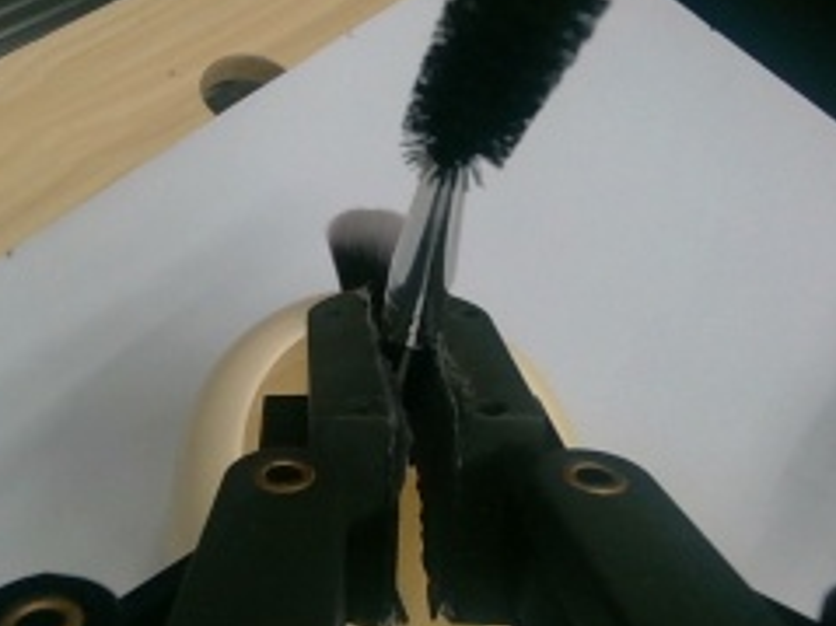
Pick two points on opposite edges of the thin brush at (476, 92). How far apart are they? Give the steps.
Real size ≈ 1.3 cm
Opposite edges: (425, 67), (531, 120)
Apparent size = √((531 − 425)² + (120 − 67)²) = 119 px
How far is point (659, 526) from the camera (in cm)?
6.5
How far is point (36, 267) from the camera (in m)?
0.284
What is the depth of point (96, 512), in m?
0.248
